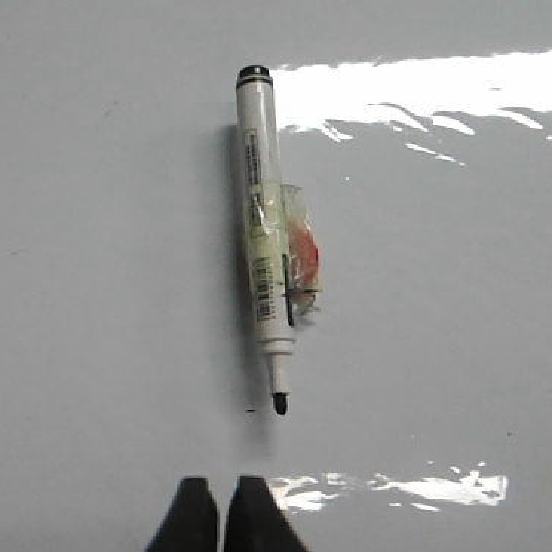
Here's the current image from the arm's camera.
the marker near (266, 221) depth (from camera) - 10.2 inches.
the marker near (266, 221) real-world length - 5.1 inches.
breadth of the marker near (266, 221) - 0.6 inches.
